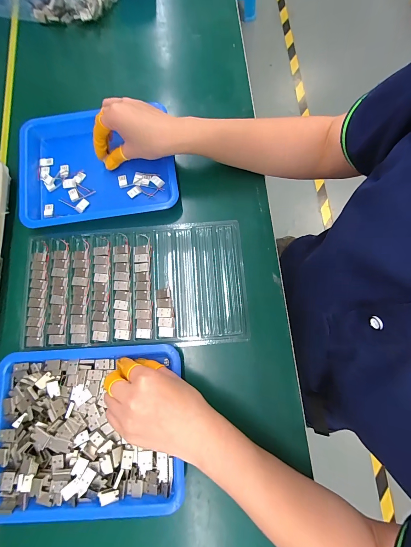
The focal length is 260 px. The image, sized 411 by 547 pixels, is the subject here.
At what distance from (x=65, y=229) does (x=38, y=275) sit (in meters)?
0.073

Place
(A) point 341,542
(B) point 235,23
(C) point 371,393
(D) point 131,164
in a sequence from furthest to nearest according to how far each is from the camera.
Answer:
(B) point 235,23 → (D) point 131,164 → (A) point 341,542 → (C) point 371,393

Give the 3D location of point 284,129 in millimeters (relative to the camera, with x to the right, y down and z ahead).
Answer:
(99, -181, 327)

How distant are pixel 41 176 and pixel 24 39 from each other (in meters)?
0.314

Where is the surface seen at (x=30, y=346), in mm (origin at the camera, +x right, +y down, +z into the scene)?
(-223, 93, 331)

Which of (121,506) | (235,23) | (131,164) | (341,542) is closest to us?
(341,542)

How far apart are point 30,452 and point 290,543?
0.277 meters

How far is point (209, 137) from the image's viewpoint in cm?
32.4

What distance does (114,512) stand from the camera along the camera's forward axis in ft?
0.901

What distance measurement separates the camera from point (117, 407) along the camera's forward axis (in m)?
0.252

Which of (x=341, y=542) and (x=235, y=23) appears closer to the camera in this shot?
(x=341, y=542)

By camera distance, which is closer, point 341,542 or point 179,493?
point 341,542

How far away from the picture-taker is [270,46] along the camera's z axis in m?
1.384

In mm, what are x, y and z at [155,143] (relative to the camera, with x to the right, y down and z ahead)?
(-62, -161, 320)

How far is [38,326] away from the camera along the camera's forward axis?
0.335 meters

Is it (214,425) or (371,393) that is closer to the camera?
(371,393)

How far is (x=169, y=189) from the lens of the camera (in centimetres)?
36.5

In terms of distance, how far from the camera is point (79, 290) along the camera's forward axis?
1.130 ft

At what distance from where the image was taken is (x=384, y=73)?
1551mm

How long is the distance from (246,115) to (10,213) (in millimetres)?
376

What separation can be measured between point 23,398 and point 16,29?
626 mm

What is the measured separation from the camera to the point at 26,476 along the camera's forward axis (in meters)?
0.279

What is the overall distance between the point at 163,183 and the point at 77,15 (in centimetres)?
35.3
